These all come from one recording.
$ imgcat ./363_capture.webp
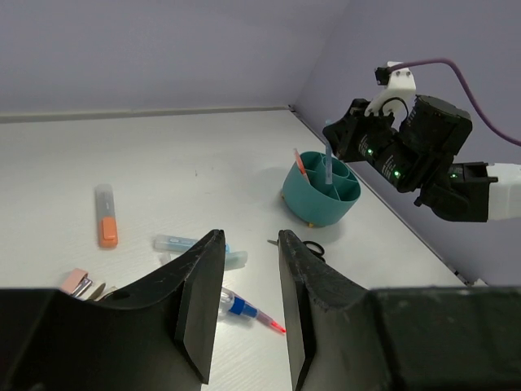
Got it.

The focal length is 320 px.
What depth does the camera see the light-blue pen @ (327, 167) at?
about 0.613 m
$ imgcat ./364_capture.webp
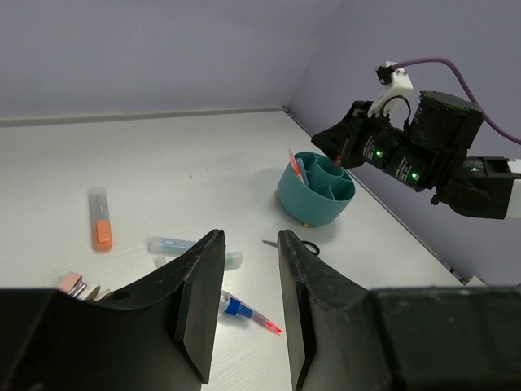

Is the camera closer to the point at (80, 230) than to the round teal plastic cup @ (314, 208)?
yes
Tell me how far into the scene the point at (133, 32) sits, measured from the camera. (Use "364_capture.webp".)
about 0.603 m
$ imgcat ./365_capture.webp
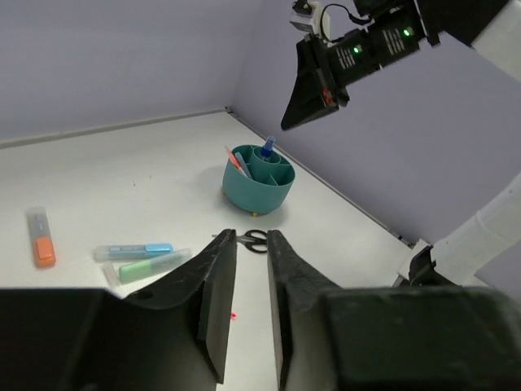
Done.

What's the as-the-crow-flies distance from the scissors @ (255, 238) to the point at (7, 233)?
about 0.404 m
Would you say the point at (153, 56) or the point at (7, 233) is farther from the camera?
the point at (153, 56)
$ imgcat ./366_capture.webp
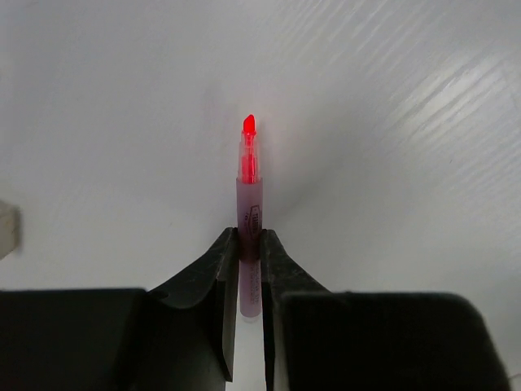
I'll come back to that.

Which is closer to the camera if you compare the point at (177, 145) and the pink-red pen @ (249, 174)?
the pink-red pen @ (249, 174)
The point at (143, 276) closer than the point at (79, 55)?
no
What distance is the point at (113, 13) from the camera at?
about 0.125 m
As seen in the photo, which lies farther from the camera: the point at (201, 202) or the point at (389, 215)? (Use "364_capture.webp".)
the point at (389, 215)
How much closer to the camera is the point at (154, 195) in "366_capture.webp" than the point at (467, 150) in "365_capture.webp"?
0.552 m
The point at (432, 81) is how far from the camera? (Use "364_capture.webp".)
about 0.751 m
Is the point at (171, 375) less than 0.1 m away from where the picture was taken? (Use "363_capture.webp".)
yes
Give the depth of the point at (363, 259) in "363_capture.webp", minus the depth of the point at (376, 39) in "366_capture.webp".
0.538 m
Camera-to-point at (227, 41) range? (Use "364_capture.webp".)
about 0.747 m
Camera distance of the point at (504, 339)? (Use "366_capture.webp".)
about 0.175 m
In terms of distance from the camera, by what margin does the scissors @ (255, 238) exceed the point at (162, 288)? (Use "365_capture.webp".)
about 0.560 m
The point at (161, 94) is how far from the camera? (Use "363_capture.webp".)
about 0.738 m
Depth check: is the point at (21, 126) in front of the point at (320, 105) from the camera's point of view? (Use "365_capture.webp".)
no
